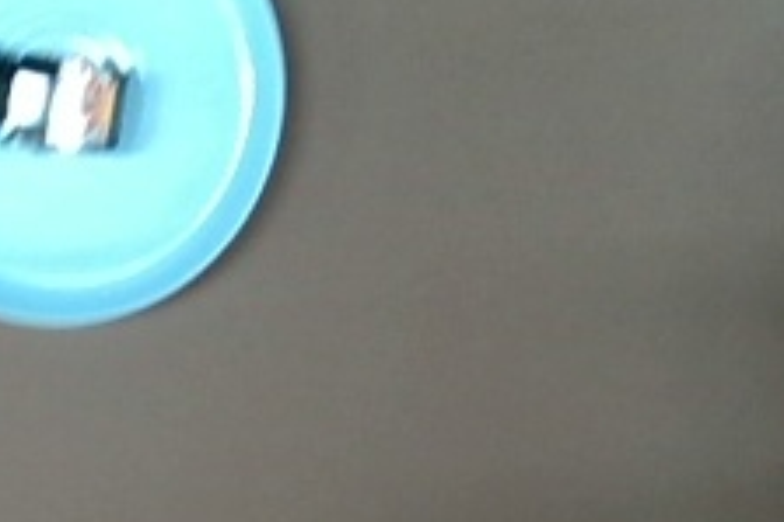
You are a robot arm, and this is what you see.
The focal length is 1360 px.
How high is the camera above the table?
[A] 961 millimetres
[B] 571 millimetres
[B]
